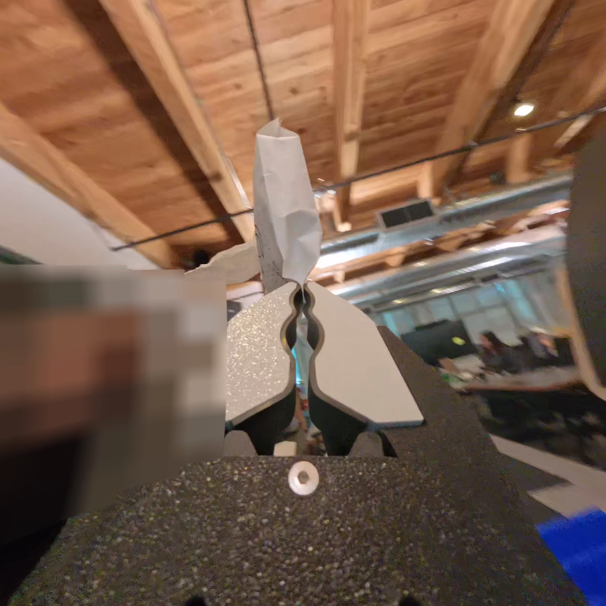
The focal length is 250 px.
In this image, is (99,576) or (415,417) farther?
(415,417)

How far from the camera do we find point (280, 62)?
192.4 cm

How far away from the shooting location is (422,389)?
0.072m

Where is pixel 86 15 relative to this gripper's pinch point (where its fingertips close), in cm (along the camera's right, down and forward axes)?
(-128.2, -168.7, 135.9)

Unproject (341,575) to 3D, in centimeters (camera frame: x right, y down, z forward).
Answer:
(0.6, 4.2, 3.9)

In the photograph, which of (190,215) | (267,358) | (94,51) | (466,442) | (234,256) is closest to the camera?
(466,442)

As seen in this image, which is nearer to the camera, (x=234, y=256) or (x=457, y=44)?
(x=234, y=256)

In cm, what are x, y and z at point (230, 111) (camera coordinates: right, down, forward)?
(-61.5, -162.9, 216.7)

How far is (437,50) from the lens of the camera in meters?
2.089

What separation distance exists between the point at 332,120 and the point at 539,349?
10.788ft

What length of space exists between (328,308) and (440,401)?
0.051m

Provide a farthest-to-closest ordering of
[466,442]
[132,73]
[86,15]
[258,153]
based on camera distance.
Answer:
[132,73] > [86,15] > [258,153] > [466,442]

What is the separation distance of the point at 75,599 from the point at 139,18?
214.3cm

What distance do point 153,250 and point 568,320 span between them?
3.716m

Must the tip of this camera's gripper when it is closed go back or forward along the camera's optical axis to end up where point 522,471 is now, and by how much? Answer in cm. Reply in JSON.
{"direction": "forward", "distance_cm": 38.4}

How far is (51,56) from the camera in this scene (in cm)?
163.0

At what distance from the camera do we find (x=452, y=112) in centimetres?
264.2

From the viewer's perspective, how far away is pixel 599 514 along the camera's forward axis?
0.225 meters

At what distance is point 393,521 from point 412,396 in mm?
32

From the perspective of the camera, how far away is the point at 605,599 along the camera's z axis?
0.665 feet

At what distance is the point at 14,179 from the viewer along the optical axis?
1935 millimetres

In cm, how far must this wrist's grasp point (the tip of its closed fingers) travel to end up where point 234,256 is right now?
31.6

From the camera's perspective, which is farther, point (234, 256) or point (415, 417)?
point (234, 256)

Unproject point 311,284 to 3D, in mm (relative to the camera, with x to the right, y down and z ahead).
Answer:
(4, -9, 123)

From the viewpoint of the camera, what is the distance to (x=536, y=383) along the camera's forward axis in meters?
2.101

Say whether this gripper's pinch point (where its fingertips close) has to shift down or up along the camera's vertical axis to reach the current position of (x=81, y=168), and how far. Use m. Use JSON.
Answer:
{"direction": "up", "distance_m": 1.226}

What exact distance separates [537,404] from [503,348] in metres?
1.191
